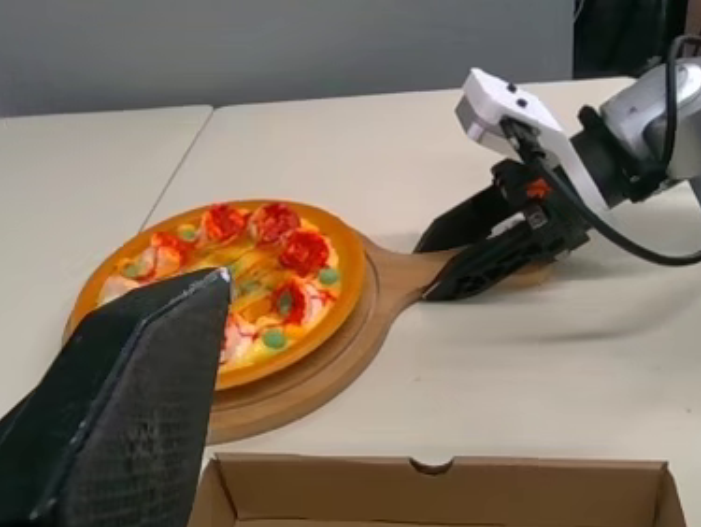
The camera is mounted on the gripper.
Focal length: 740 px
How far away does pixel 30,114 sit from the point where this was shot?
About 829 millimeters.
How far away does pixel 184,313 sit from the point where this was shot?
About 86 millimeters.
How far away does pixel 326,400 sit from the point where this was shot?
About 386 millimeters.
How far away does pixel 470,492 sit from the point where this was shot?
About 306 millimeters.
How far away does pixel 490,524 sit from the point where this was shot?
About 312 millimeters.
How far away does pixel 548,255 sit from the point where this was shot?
About 404 millimeters.
